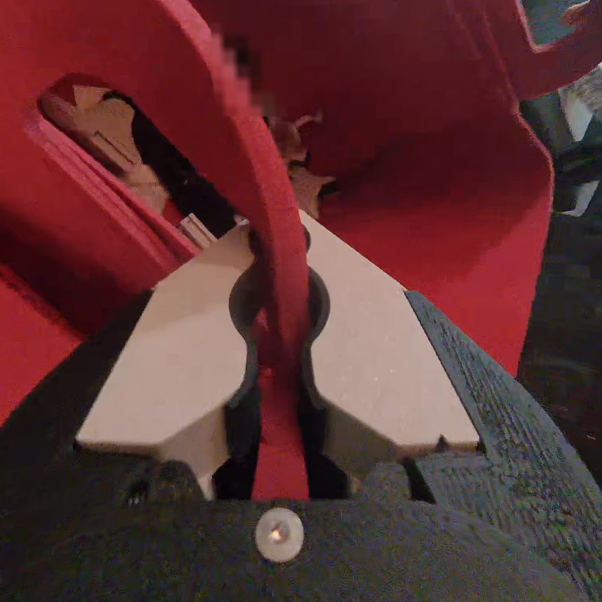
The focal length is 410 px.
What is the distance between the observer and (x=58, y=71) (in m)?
0.098

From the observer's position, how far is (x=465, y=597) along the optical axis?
50 millimetres

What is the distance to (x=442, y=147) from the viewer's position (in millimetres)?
367

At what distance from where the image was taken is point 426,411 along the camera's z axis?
0.240 feet

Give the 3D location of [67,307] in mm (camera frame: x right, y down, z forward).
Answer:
(-95, 2, 163)

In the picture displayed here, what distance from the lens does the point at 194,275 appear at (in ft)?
0.326

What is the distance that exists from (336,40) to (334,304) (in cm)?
32.0

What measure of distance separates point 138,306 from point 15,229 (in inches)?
3.47

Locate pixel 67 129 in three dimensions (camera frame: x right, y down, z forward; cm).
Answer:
(-18.3, -13.5, 30.0)

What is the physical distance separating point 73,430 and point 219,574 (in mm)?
33

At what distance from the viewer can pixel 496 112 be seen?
33.0cm

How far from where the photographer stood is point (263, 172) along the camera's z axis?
91 millimetres

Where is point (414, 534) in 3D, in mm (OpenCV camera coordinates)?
(14, 28, 55)

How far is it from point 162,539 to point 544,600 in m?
0.043

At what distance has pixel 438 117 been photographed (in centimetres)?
35.5

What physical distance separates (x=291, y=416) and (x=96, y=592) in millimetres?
79

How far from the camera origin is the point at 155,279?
5.75 inches
